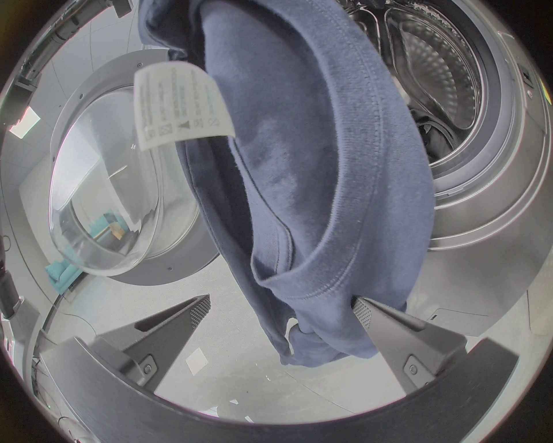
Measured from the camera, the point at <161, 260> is 22.7 cm away.
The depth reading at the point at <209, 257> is 27.2 cm.
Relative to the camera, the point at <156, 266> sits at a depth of 22.6 cm.
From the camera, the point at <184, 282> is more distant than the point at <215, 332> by 24.7 cm.
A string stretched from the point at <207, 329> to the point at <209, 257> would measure 31.9 cm.
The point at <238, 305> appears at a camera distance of 44.8 cm.
